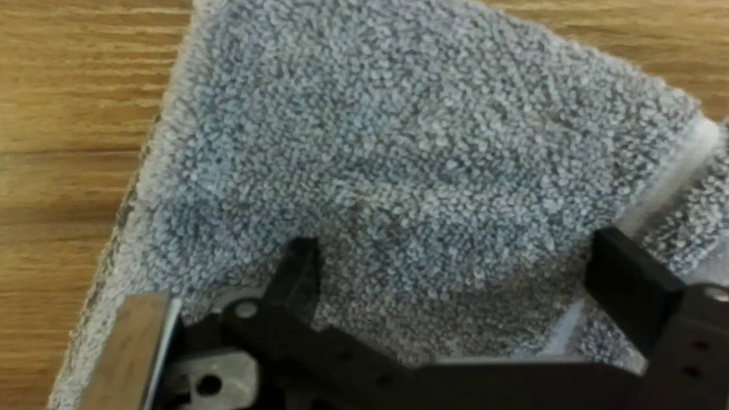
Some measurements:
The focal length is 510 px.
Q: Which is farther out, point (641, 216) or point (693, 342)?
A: Point (641, 216)
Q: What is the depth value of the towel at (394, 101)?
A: 5.7 inches
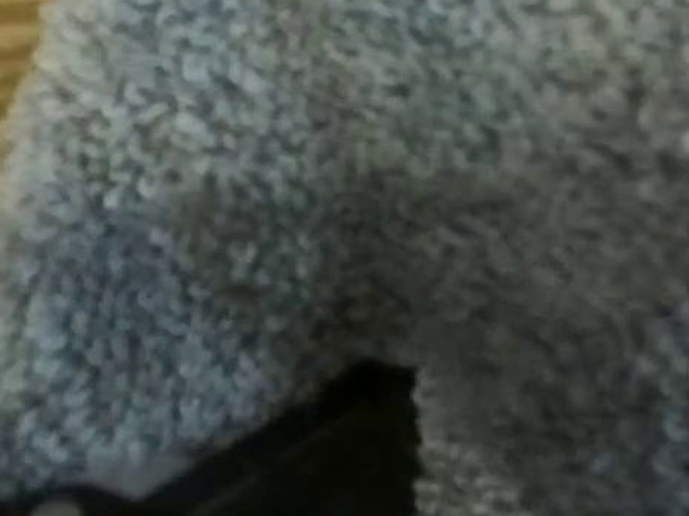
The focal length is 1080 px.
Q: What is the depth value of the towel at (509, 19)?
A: 4.2 inches
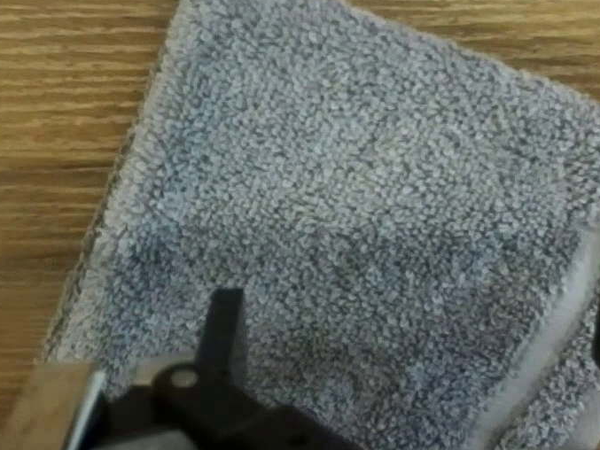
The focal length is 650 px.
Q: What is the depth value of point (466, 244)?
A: 7.6 inches
